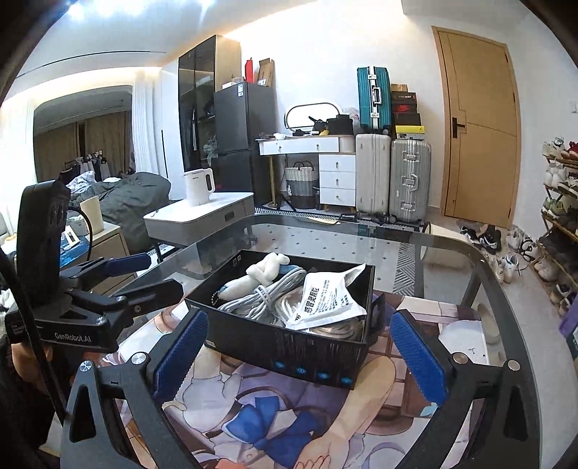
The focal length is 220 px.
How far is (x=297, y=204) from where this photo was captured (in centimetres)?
225.8

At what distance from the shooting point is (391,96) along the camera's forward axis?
147.4 centimetres

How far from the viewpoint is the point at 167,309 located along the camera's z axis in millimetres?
286

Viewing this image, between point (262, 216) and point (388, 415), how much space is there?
633 mm

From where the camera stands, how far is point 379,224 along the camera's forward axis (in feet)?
5.902

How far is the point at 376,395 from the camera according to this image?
0.168m

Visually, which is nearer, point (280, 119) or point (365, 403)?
point (365, 403)

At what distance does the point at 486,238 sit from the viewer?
48.51 inches

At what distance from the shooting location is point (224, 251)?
0.490 metres

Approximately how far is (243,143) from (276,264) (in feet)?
7.351

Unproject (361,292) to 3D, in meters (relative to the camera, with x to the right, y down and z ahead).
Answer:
(0.072, 0.050, 0.250)

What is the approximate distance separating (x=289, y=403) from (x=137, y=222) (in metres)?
1.790

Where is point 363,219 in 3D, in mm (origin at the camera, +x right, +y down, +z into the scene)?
(556, -268, 1884)

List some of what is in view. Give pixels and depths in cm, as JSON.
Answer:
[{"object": "printed mat", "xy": [253, 415], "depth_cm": 15.6}]

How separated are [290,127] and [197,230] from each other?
1745 mm

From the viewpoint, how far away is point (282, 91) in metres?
2.097

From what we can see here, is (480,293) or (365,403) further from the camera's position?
(480,293)
